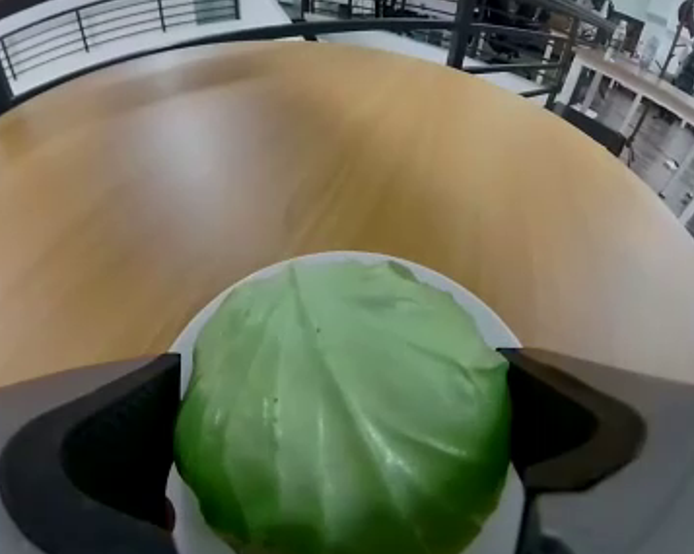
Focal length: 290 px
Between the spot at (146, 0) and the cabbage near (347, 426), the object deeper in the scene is the spot at (146, 0).
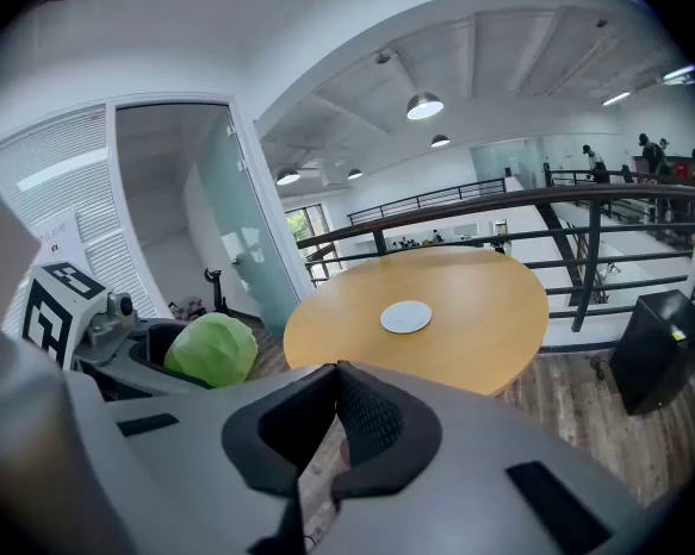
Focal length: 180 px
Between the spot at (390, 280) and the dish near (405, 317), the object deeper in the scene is the spot at (390, 280).
